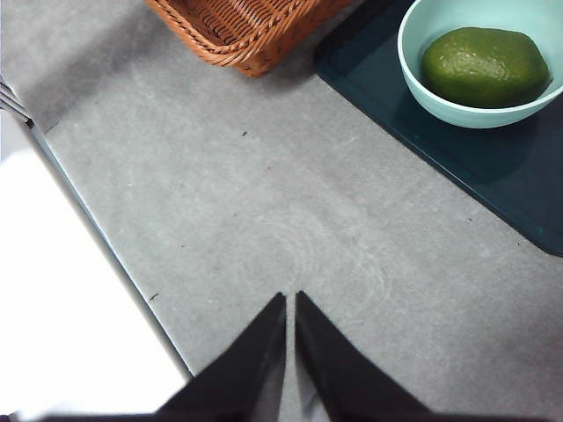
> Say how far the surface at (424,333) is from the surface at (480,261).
63 mm.
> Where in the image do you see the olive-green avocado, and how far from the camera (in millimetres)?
(484,67), 266 mm
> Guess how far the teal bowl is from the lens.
294 mm.
